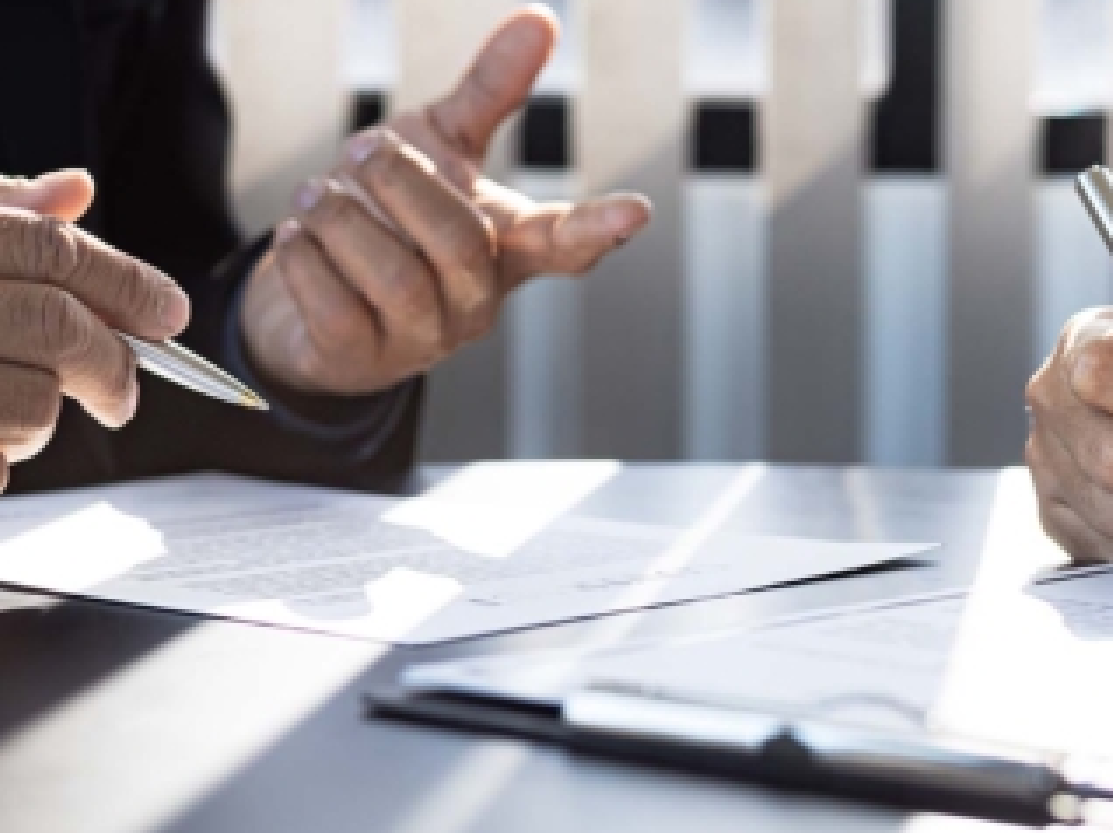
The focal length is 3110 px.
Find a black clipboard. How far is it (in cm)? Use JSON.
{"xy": [904, 771], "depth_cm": 72.6}
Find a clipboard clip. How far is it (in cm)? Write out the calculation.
Location: (820, 754)
Endpoints: (561, 708), (1076, 799)
Span in the image = sqrt((1076 - 561)^2 + (799 - 708)^2) = 523 px
Actual span ≈ 12.3 cm
Depth = focal length * actual span / span in the image = 3110 * 12.3 / 523 = 73.1 cm
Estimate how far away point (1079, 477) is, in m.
1.022
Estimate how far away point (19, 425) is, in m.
0.972
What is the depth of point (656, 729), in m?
0.755
